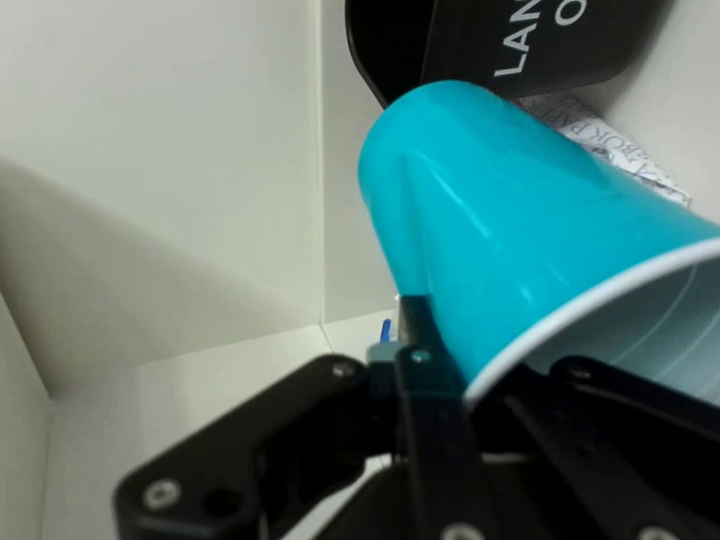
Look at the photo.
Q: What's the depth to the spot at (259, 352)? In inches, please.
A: 28in from the camera.
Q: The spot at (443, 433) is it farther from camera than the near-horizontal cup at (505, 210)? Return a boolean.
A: false
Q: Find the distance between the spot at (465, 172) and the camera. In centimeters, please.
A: Around 15cm.
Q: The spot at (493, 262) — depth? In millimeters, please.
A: The camera is 129mm from the spot at (493, 262).
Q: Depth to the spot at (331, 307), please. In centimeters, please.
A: That's 73cm.
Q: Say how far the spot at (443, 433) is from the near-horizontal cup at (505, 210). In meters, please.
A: ~0.06m
